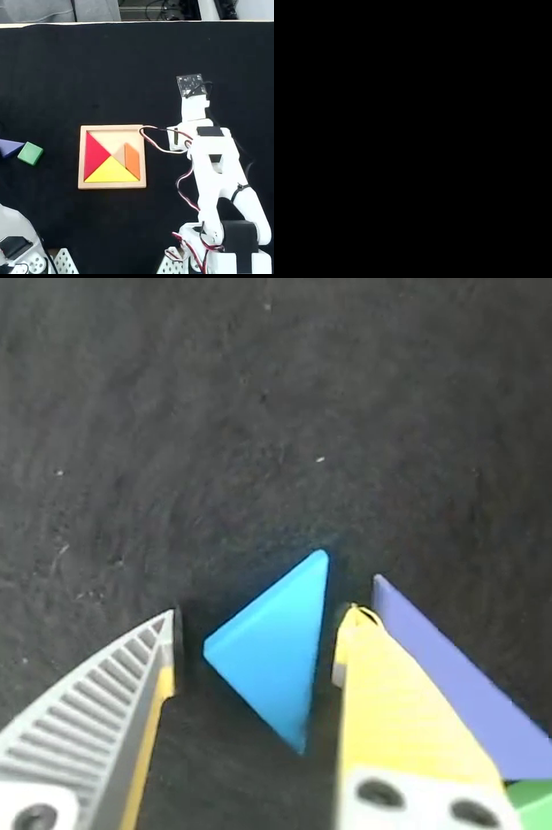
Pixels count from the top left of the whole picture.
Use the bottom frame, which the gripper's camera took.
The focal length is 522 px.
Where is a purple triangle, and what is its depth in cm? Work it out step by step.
Position in the image: (459, 696)
Edge pixels: (375, 610), (549, 778)
Apparent size = √((549 - 375)² + (778 - 610)²) = 242 px
Actual size ≈ 4.9 cm
Distance from the camera = focal length · actual size / apparent size = 522 · 4.9 / 242 = 10.6 cm
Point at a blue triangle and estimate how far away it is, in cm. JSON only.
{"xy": [275, 646], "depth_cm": 10.8}
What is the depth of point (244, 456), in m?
0.101
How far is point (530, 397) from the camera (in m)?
0.098
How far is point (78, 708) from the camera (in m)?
0.094
